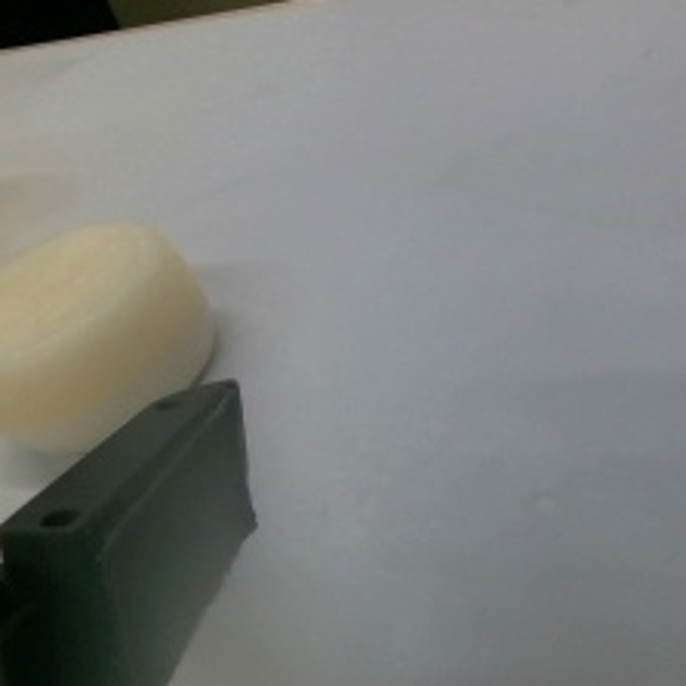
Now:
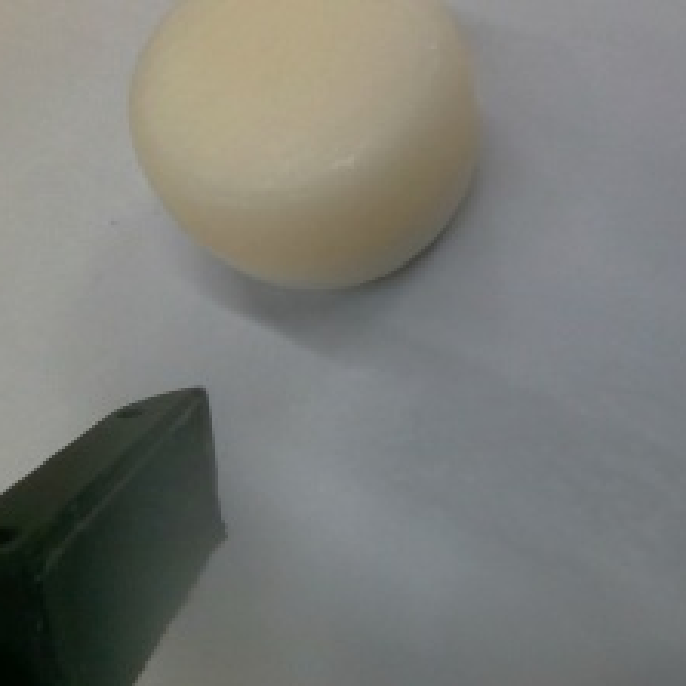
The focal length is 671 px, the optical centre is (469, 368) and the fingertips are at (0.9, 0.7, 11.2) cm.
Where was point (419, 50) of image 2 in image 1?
[141, 248]
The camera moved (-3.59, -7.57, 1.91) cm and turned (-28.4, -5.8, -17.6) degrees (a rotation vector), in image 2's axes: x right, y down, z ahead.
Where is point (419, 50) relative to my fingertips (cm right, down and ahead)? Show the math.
In image 1: (141, 248)
Lens distortion: small
With the camera's turn undone = (141, 248) rotated by (28.4, 5.8, 17.6) degrees = (262, -265)
Shift in y = -265 − 50 = -315 px
Pixels from centre = -265 − 368 = -633 px
Depth = (focal length × move down − pixels from centre × move ahead) / shift = (671 × (-7.57) − (-633) × 1.91) / (-315) = (-5079.47 − (-1209.03)) / (-315) = -3870.44 / (-315) = 12.3 cm
Right of the camera = (x − centre x) × depth / focal length = (419 − 469) × 12.3 / 671 = -0.9 cm
Down from the camera = (y − centre y) × depth / focal length = (50 − 368) × 12.3 / 671 = -5.8 cm
From the fingertips = (right, down, depth) − fingertips = (-0.9, -5.8, 12.3) − (0.9, 0.7, 11.2) = (-1.8, -6.5, 1.1) cm
Would closing now pinch that exact spot? no
